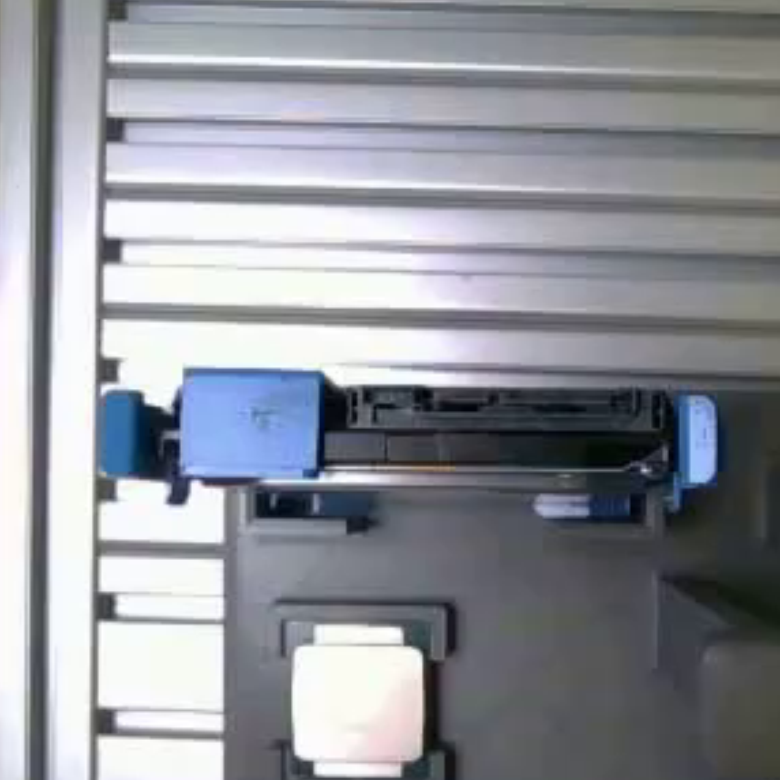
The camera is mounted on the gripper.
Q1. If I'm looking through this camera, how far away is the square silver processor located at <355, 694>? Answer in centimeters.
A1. 34.2

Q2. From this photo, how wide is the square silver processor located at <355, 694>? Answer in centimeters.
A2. 4.2

